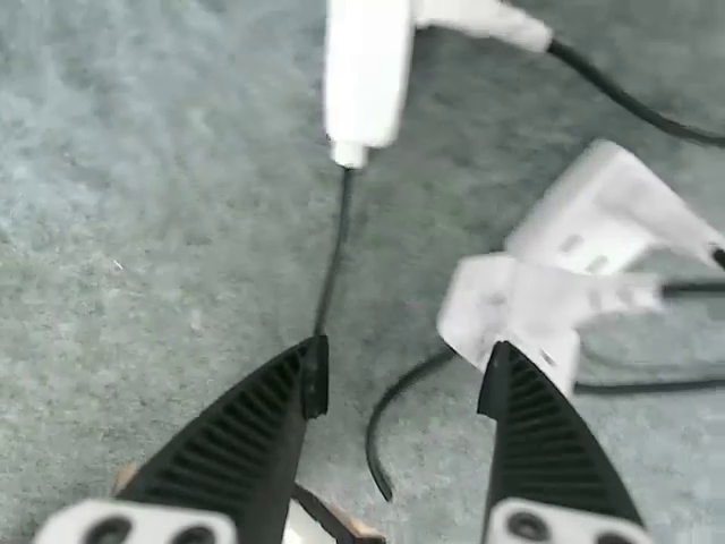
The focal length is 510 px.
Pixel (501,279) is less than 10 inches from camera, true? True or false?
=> true
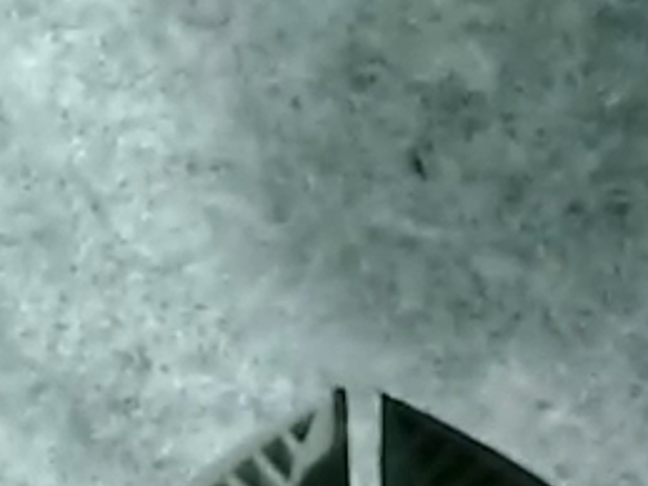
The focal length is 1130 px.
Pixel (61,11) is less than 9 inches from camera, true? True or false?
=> true
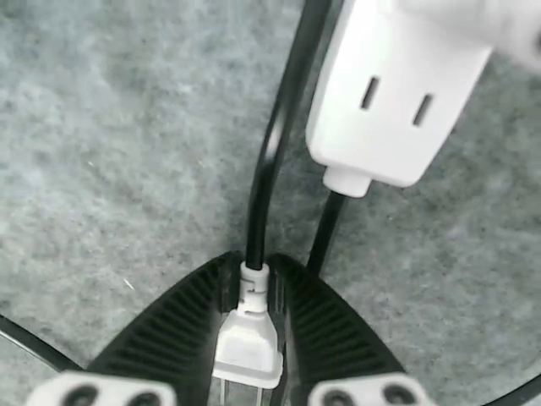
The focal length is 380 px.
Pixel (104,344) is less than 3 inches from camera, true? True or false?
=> false
